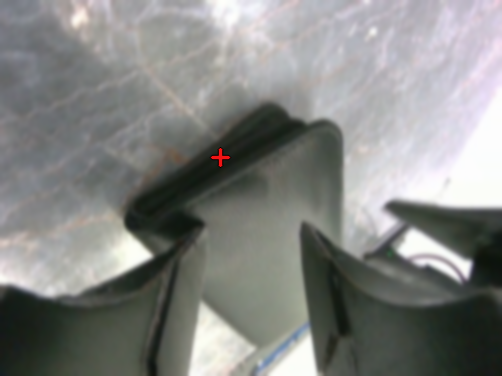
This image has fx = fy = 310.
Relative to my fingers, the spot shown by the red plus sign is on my left.
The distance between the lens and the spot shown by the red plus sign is 6in.
